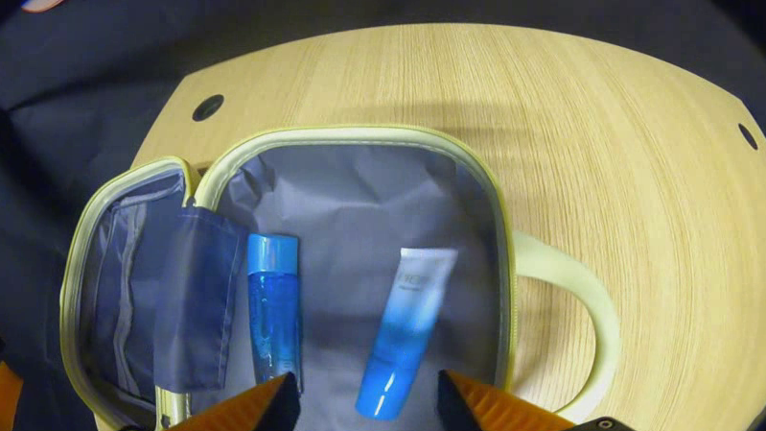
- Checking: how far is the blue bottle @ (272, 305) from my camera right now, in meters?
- 0.22 m, roughly.
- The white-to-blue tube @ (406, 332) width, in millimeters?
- I'd estimate 34 mm.
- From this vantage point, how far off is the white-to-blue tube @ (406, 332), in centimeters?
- Somewhere near 19 cm.
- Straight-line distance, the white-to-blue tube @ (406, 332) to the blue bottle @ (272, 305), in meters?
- Around 0.10 m.
